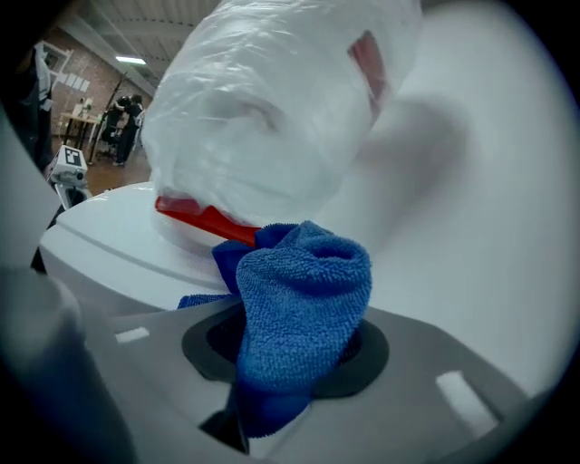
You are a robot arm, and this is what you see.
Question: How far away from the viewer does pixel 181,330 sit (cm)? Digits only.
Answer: 4.3

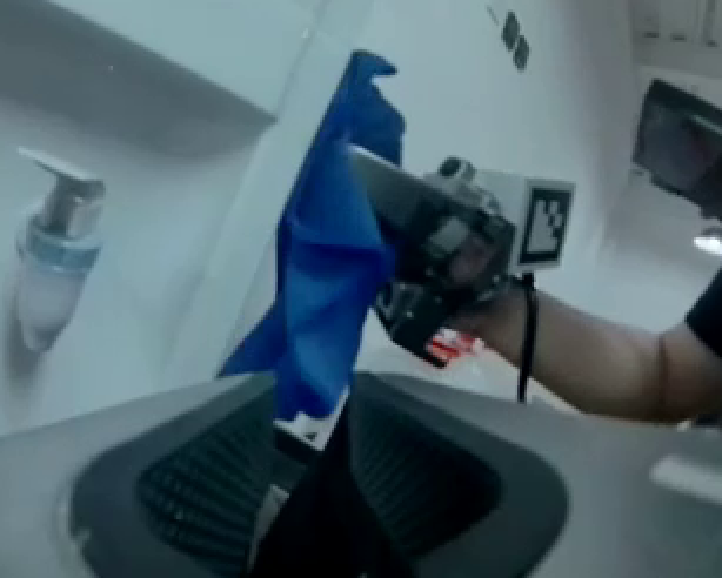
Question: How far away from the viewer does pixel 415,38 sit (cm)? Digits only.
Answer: 57.8

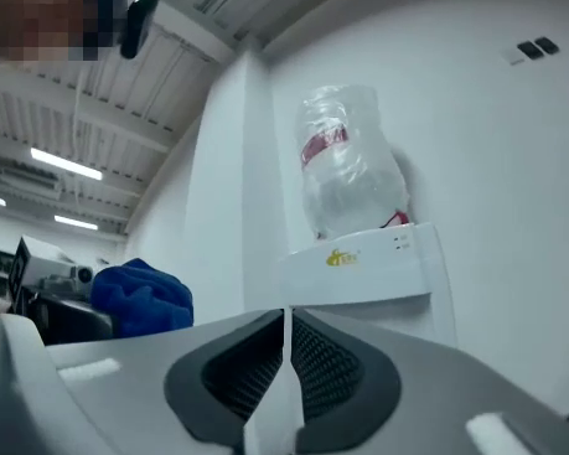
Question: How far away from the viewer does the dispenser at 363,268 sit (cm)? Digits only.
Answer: 26.3

